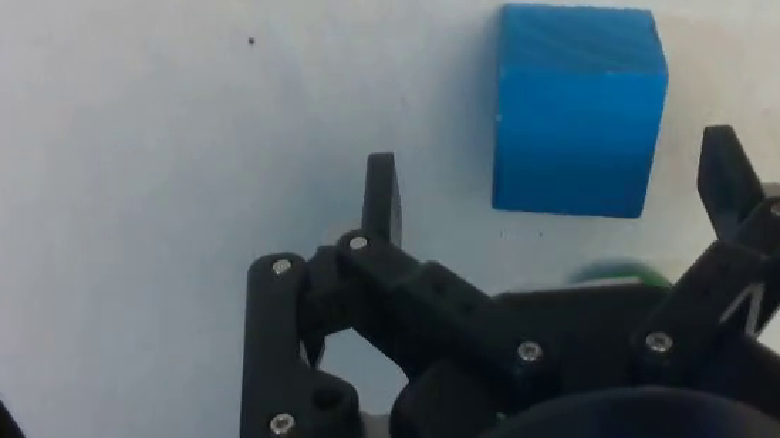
### Before I do anything, I need to know how wide the blue cube at pixel [581, 70] is.
(1) 0.025 meters
(2) 0.048 meters
2

### real length of the blue cube at pixel [581, 70]?
(1) 0.067 meters
(2) 0.108 meters
1

